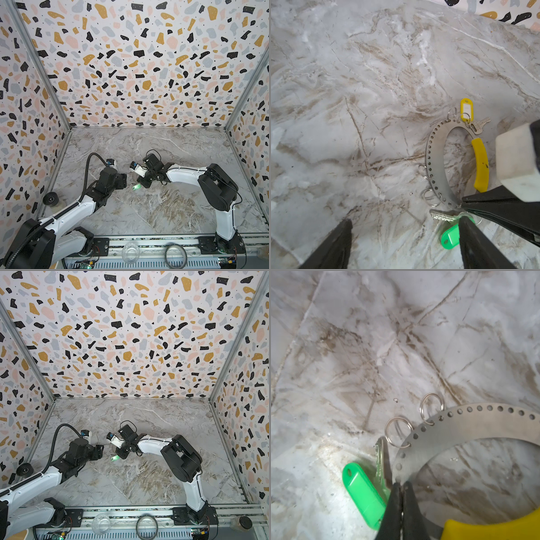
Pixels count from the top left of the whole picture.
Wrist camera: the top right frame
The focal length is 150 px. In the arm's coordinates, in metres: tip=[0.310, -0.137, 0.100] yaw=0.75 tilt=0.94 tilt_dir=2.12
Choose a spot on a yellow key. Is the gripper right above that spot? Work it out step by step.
Yellow key: at (479, 124)
Spot straight below the gripper: (382, 224)
Gap right in the picture: about 0.163 m
Gap up in the picture: about 0.144 m
Picture right, in the arm's axes = (cos(yaw), sin(yaw)) = (cos(0.75), sin(0.75)) = (0.732, 0.682)
Picture up, in the arm's axes = (-sin(yaw), cos(yaw)) = (-0.682, 0.732)
Move = gap right * picture right + gap up * picture up = 0.163 * (0.732, 0.682) + 0.144 * (-0.682, 0.732) = (0.021, 0.217) m
Target = tip + move = (0.310, -0.137) + (0.021, 0.217) = (0.331, 0.080) m
Distance to move = sqrt(0.021^2 + 0.217^2) = 0.218 m
Lined up (within 0.02 m)? 0.218 >= 0.02, so no
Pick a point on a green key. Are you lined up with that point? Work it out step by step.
Green key: at (442, 215)
Spot straight below the gripper: (382, 224)
Gap right in the picture: about 0.076 m
Gap up in the picture: about 0.008 m
Picture right, in the arm's axes = (cos(yaw), sin(yaw)) = (cos(0.75), sin(0.75)) = (0.732, 0.682)
Picture up, in the arm's axes = (-sin(yaw), cos(yaw)) = (-0.682, 0.732)
Move = gap right * picture right + gap up * picture up = 0.076 * (0.732, 0.682) + 0.008 * (-0.682, 0.732) = (0.050, 0.058) m
Target = tip + move = (0.310, -0.137) + (0.050, 0.058) = (0.360, -0.079) m
Distance to move = sqrt(0.050^2 + 0.058^2) = 0.077 m
Lined up (within 0.02 m)? 0.077 >= 0.02, so no
